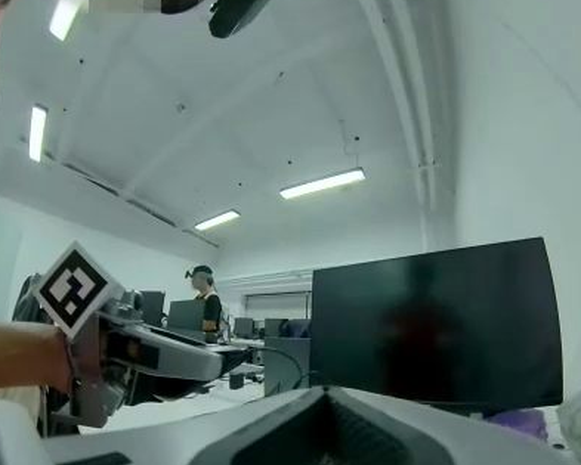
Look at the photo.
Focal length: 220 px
| point 222,362 camera depth | 0.19 metres |
| point 337,83 camera depth | 2.31 metres |
| nearest pick (point 323,93, point 225,192) | point 323,93 |
| point 145,371/point 200,120 farther from lens | point 200,120 |
| estimated depth of point 382,146 | 2.99 metres |
| estimated 3D distance, point 323,93 to point 225,192 | 2.66 metres |
| Euclidean point 222,362–point 145,371 | 0.07 metres |
